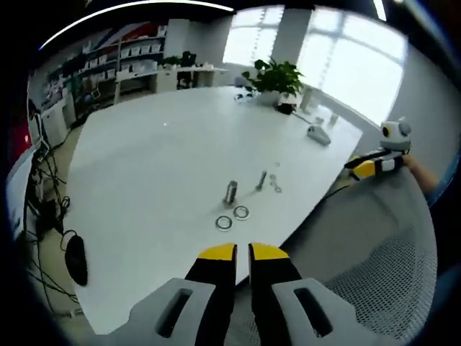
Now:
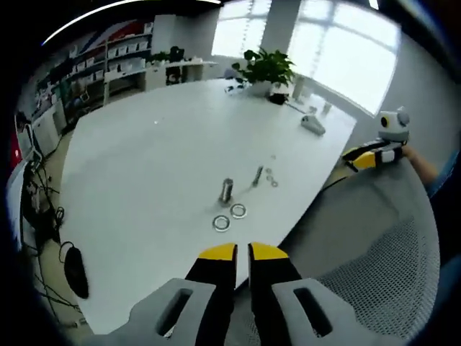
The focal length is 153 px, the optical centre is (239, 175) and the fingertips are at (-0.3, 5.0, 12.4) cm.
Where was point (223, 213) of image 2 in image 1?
[226, 213]
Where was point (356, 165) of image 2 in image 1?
[357, 173]
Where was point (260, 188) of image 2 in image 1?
[263, 193]
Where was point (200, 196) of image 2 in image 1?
[205, 197]
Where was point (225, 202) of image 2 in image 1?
[228, 203]
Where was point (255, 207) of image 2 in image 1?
[258, 210]
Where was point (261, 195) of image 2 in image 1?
[265, 199]
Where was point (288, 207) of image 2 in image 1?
[290, 212]
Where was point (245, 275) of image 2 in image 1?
[245, 275]
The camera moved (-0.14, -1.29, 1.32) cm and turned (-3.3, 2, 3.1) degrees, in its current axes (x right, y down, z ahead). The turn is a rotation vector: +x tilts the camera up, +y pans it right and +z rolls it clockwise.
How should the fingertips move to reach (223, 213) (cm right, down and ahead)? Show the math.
In image 1: (226, 213)
Lens distortion: small
Without the rotation = (226, 213) rotated by (3.3, -2, -3.1) degrees = (223, 205)
Disparity in y = 205 − 213 = -8 px, too small to triangulate
Estimated depth ≈ 32.0 cm
Right of the camera = (x − centre x) × depth ÷ focal length = (223 − 239) × 32.0 ÷ 153 = -3.3 cm
Down from the camera = (y − centre y) × depth ÷ focal length = (213 − 175) × 32.0 ÷ 153 = 7.9 cm
From the fingertips = (right, down, depth) − fingertips = (-3.3, 7.9, 32.0) − (-0.3, 5.0, 12.4) = (-3.0, 2.9, 19.6) cm
Between the fingers? no
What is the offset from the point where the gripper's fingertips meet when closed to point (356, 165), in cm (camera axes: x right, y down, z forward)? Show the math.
In image 1: (357, 173)
Lens distortion: too large to triangulate
Estimated depth ≈ 22.1 cm
Right of the camera ≈ 21.6 cm
Down from the camera ≈ -1.9 cm
From the fingertips = (right, down, depth) − fingertips = (21.6, -1.9, 22.1) − (-0.3, 5.0, 12.4) = (21.9, -6.9, 9.7) cm
Between the fingers? no
